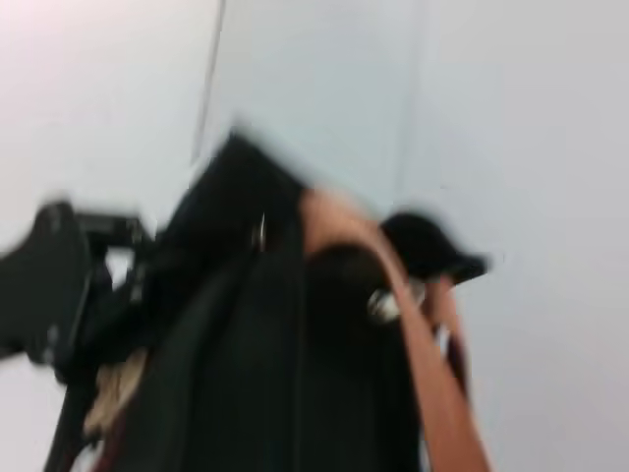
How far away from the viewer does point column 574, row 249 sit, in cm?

51.9

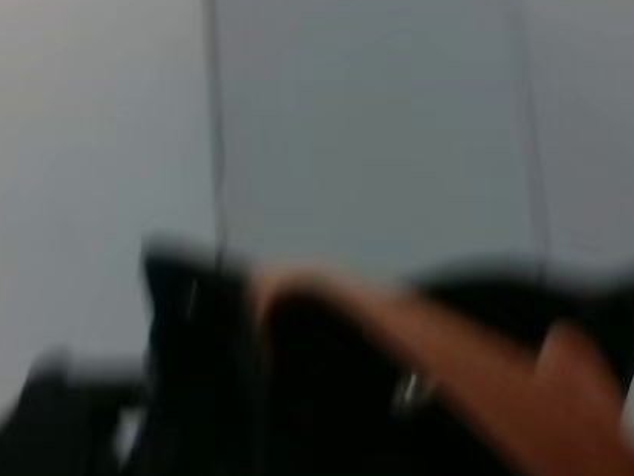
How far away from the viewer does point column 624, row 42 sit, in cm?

55.6

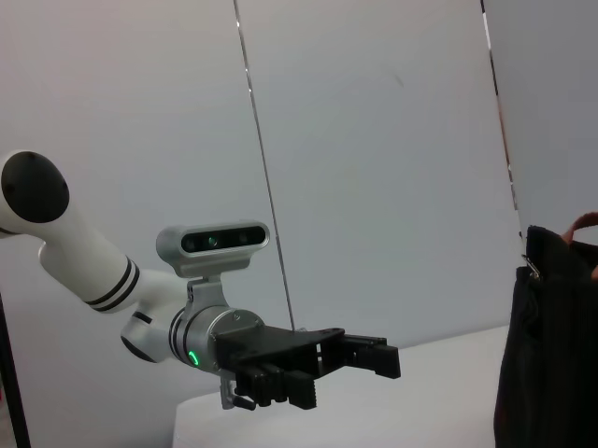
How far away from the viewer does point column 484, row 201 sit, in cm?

101.8

